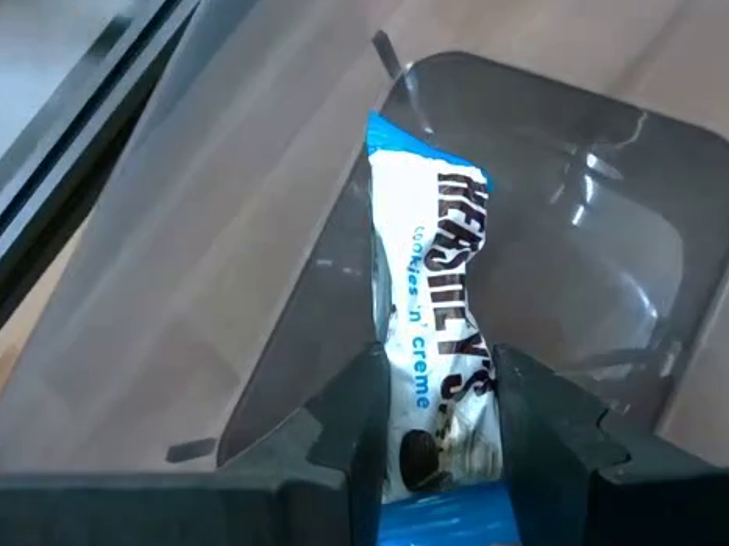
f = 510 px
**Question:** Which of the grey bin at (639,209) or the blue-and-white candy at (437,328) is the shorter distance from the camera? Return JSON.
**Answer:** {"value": "blue-and-white candy"}

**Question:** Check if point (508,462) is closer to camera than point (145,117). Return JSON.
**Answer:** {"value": true}

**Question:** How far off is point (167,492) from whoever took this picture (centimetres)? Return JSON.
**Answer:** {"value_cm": 3.5}

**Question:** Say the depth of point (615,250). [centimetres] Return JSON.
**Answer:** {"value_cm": 15.1}

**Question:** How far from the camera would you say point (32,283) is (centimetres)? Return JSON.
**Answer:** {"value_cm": 20.8}

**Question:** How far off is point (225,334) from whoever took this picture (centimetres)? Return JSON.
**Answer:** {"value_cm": 18.3}

